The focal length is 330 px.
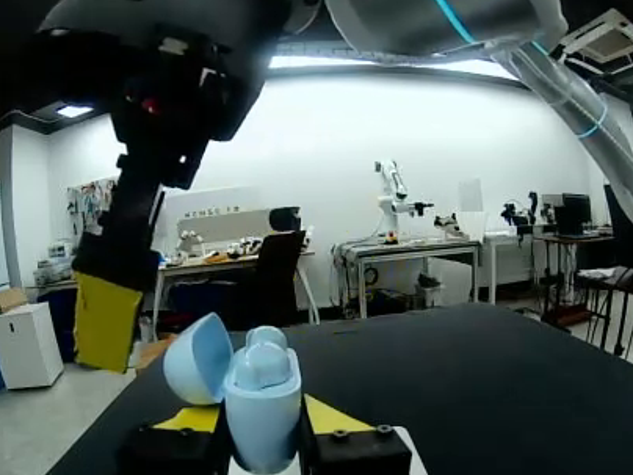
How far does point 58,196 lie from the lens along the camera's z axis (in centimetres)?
286.9

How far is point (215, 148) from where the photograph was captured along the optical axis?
9.915ft

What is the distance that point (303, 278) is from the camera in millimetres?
2776

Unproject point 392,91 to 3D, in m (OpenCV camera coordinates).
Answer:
(0.821, -1.515, 3.148)

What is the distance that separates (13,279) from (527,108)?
19.767 feet

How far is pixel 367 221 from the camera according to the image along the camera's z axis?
311.9 centimetres

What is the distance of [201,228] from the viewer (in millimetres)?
2968

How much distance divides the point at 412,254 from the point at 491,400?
201.8 centimetres

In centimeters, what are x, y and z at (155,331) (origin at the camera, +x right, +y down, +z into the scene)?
(-133.2, 77.4, 244.7)

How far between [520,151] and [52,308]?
5120mm

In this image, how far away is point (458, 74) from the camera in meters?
3.174

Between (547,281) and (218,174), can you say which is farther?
(218,174)

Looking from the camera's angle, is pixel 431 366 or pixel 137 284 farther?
pixel 431 366

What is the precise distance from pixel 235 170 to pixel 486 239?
2.381 metres

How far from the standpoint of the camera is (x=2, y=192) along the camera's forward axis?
2231 mm

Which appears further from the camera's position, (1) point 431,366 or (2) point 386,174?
(2) point 386,174

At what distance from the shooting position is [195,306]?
8.030 feet

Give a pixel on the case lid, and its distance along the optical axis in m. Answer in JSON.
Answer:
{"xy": [196, 361], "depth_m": 0.083}
